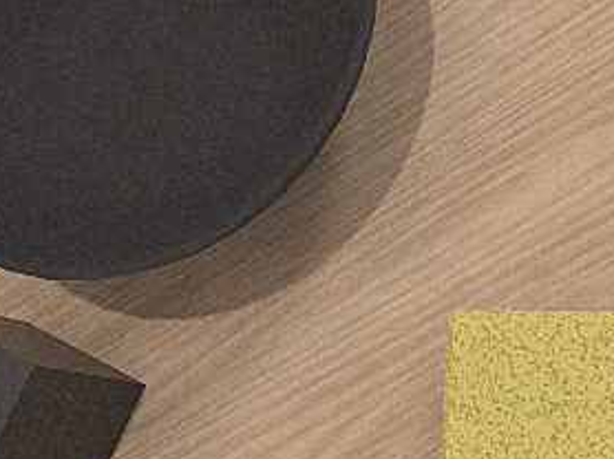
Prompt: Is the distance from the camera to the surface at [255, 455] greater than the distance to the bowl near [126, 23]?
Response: no

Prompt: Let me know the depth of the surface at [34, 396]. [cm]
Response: 26.0

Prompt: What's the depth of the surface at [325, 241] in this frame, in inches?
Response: 11.4

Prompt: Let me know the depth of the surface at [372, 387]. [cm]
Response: 27.0

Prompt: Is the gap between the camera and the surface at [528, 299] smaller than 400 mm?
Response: yes

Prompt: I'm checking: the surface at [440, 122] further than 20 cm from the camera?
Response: yes

